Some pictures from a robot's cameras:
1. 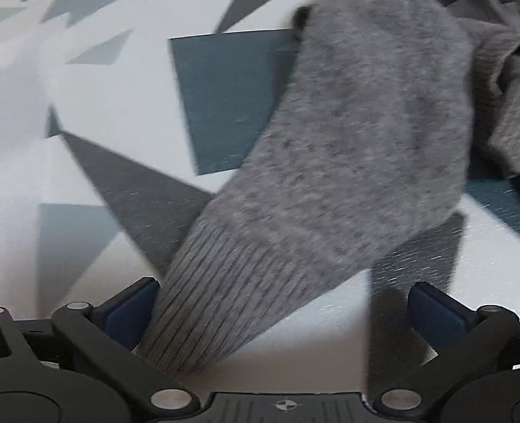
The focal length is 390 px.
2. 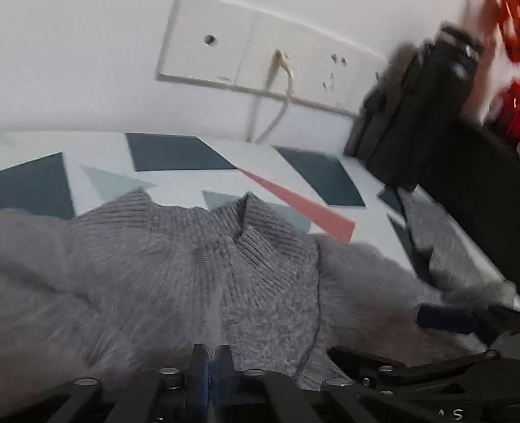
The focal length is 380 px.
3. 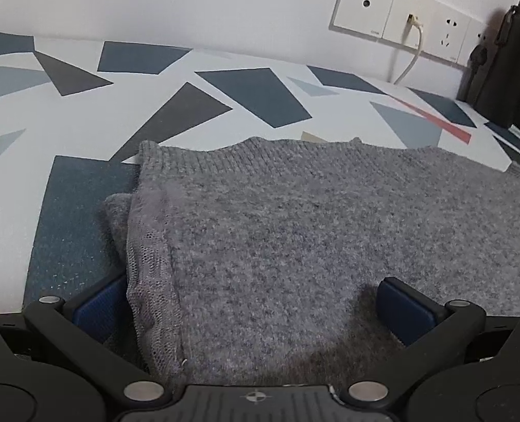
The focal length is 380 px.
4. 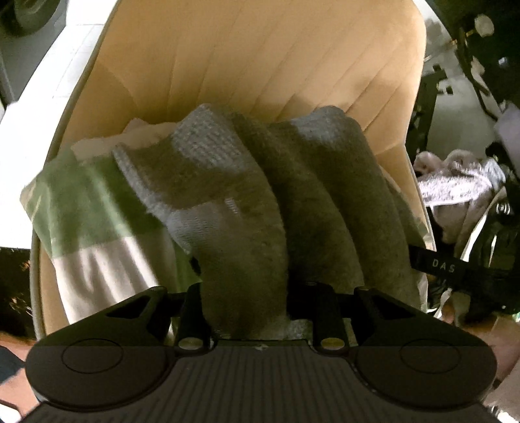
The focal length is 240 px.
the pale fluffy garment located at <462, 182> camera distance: 33.2 centimetres
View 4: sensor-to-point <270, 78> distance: 24.0 centimetres
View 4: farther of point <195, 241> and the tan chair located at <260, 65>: the tan chair located at <260, 65>
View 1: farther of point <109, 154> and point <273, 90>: point <273, 90>
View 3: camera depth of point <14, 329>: 8.1 centimetres
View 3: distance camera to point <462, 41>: 54.9 centimetres
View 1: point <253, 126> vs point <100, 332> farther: point <253, 126>
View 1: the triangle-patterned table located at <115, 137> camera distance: 22.0 centimetres
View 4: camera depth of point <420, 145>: 100.8 centimetres
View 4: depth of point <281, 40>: 20.5 centimetres
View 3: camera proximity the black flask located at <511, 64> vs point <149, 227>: point <149, 227>
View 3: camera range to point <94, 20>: 40.2 centimetres
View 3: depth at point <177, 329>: 11.2 centimetres
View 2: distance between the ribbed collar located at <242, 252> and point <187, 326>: 8.0 centimetres
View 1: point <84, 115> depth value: 23.2 centimetres
